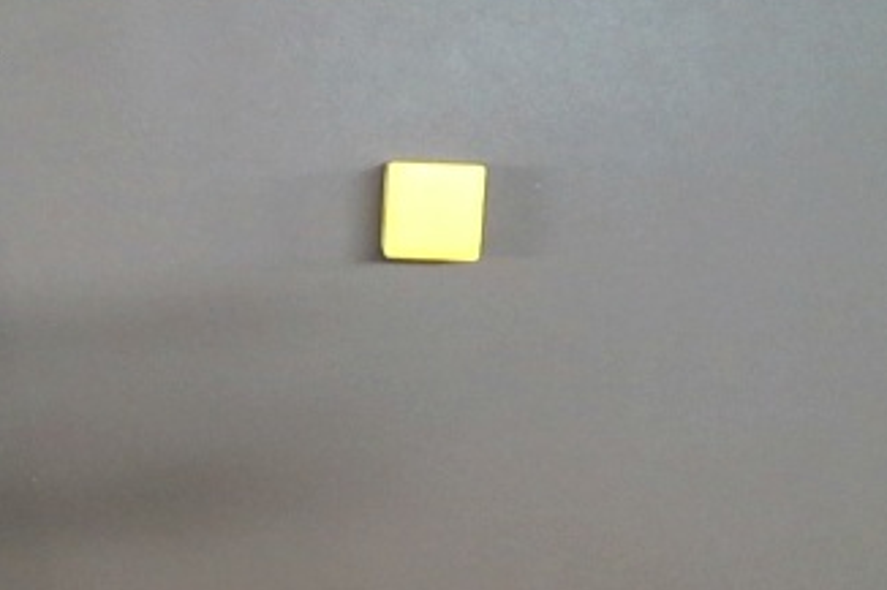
Query: What depth does the camera see the yellow block @ <433, 202> at?
Result: 553 mm
Query: Is the yellow block @ <433, 202> small enough across to fit a 20 mm opening? True or false?
Result: false
